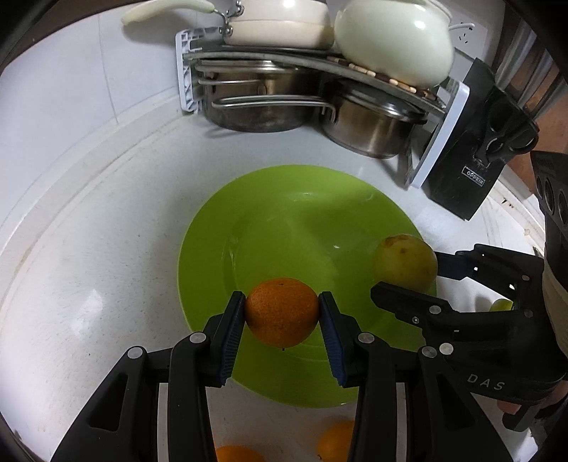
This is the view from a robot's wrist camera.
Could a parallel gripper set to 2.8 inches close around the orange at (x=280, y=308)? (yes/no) Yes
